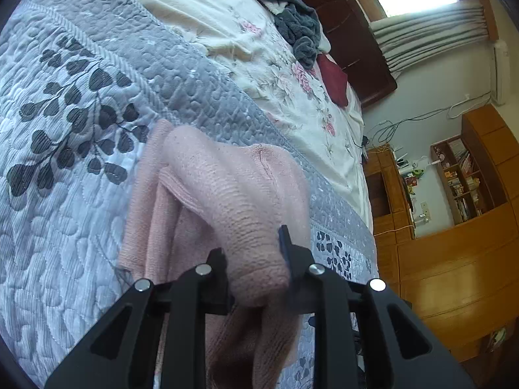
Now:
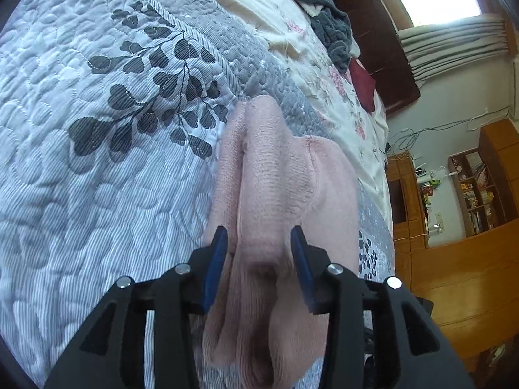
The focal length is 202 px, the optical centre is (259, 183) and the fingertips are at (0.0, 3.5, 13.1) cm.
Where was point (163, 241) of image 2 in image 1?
[84, 262]
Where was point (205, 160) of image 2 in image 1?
[120, 185]
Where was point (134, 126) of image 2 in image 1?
[54, 165]
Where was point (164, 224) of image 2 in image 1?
[84, 247]
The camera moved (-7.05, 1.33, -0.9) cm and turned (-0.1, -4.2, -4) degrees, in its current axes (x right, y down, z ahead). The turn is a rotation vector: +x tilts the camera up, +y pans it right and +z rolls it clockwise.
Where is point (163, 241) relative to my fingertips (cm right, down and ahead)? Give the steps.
Match in image 1: (84, 262)
Lens distortion: too large to triangulate
Depth ≈ 12.5 cm
Right of the camera ≈ -6.7 cm
Down from the camera ≈ 4.0 cm
From the fingertips = (right, down, depth) − fingertips = (-6.7, 4.0, 12.5) − (0.0, 3.5, 13.1) = (-6.7, 0.5, -0.6) cm
Between the fingers? no
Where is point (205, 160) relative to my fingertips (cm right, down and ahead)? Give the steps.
Match in image 1: (120, 185)
Lens distortion: too large to triangulate
Depth ≈ 17.5 cm
Right of the camera ≈ -4.8 cm
Down from the camera ≈ -2.1 cm
From the fingertips = (right, down, depth) − fingertips = (-4.8, -2.1, 17.5) − (0.0, 3.5, 13.1) = (-4.8, -5.6, 4.4) cm
Between the fingers? no
